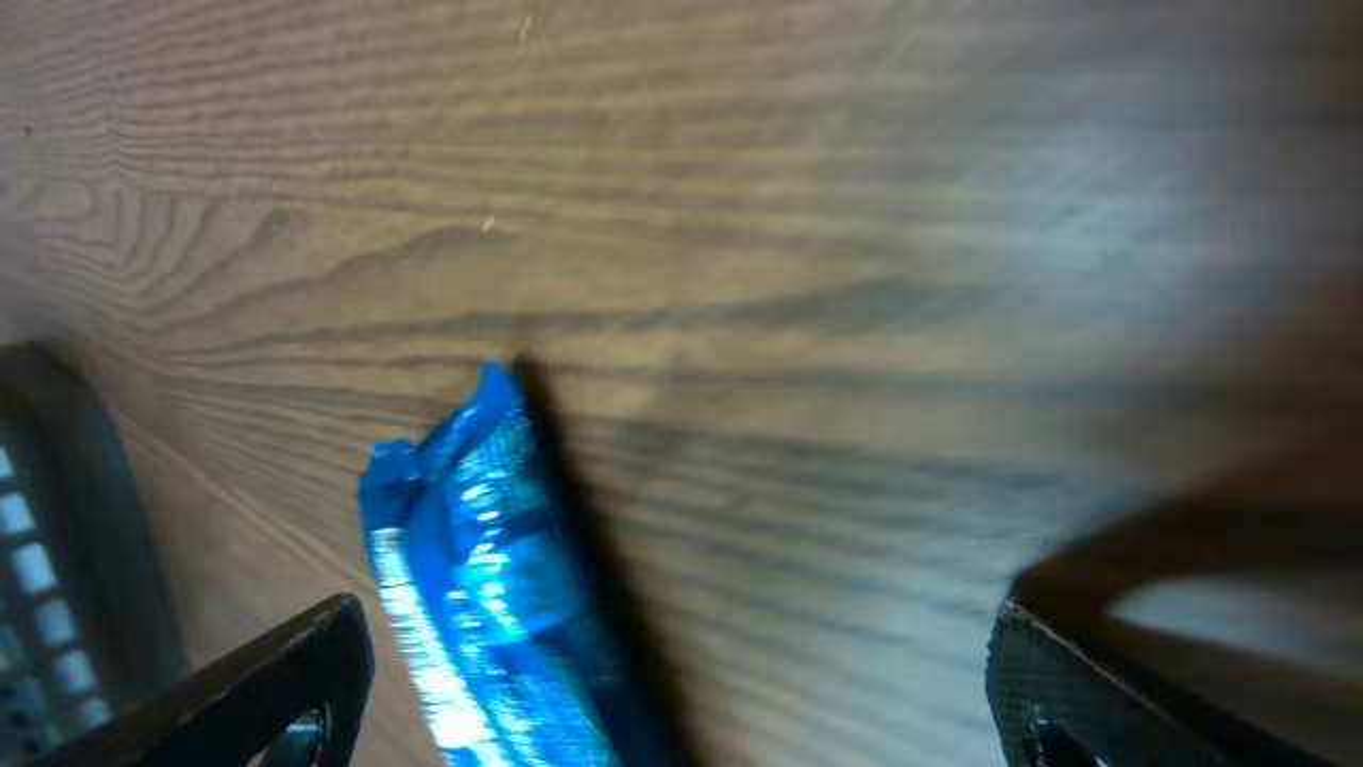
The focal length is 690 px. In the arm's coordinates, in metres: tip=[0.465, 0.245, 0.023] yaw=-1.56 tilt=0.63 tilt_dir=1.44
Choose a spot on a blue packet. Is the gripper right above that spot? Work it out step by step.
Blue packet: at (527, 691)
Spot straight below the gripper: (784, 530)
Error right in the image: about -0.040 m
Error up in the image: about -0.039 m
Image right, in the arm's axes = (cos(yaw), sin(yaw)) = (cos(-1.56), sin(-1.56)) = (0.011, -1.000)
Image up, in the arm's axes = (-sin(yaw), cos(yaw)) = (1.000, 0.011)
Move = error right * image right + error up * image up = -0.040 * (0.011, -1.000) + (-0.039) * (1.000, 0.011) = (-0.039, 0.040) m
Goal = tip + move = (0.465, 0.245) + (-0.039, 0.040) = (0.426, 0.285) m
Distance to move = sqrt((-0.039)^2 + 0.040^2) = 0.056 m
Lined up (within 0.02 m)? 0.056 >= 0.02, so no
